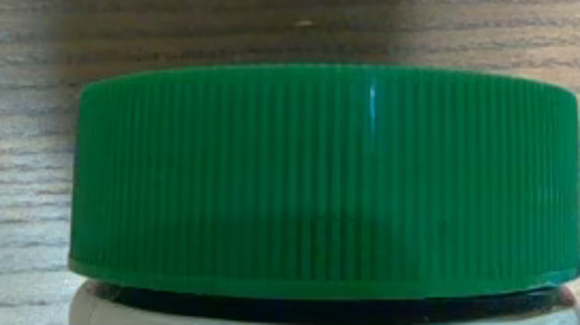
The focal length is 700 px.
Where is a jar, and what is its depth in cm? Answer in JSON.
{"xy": [326, 208], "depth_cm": 6.5}
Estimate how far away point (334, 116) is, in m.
0.065
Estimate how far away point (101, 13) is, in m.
0.134
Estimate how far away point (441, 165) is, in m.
0.067
